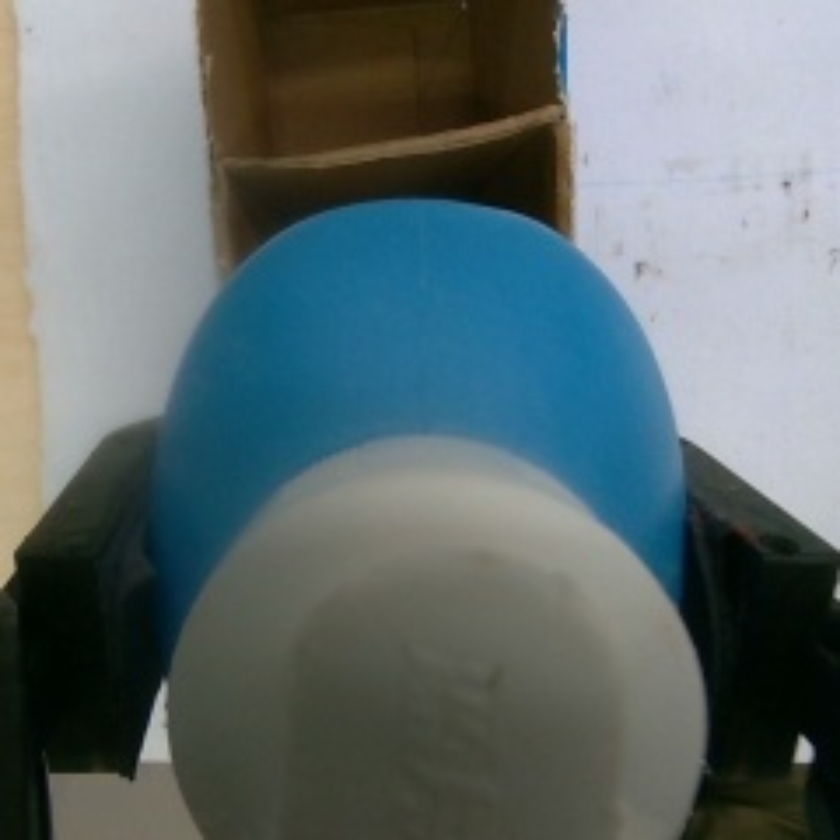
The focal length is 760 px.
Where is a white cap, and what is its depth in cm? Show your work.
Location: (435, 677)
Edge pixels: (183, 638), (687, 638)
Size in pixels = 687 - 183 = 504 px
True size ~ 3.8 cm
Distance from the camera = focal length * true size / size in pixels = 760 * 3.8 / 504 = 5.7 cm
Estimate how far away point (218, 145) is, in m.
0.217
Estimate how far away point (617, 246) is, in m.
0.366
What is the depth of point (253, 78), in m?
0.308
